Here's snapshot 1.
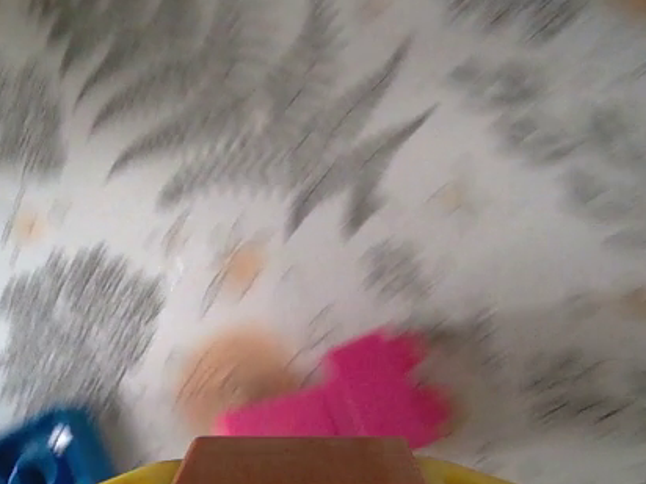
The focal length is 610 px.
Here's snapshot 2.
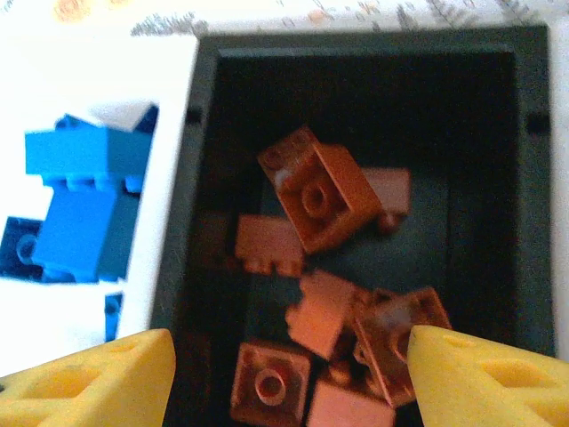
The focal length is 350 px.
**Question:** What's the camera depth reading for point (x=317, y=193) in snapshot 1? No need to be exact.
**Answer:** 202 mm

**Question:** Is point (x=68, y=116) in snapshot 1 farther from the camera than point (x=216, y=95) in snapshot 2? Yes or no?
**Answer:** yes

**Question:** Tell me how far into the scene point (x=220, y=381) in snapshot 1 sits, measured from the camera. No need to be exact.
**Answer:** 190 mm

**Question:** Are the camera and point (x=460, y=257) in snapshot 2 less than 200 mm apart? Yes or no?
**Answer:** yes

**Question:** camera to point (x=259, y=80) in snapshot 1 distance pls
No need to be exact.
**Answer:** 212 mm

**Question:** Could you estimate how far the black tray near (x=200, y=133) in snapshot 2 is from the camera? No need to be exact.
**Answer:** 123 mm

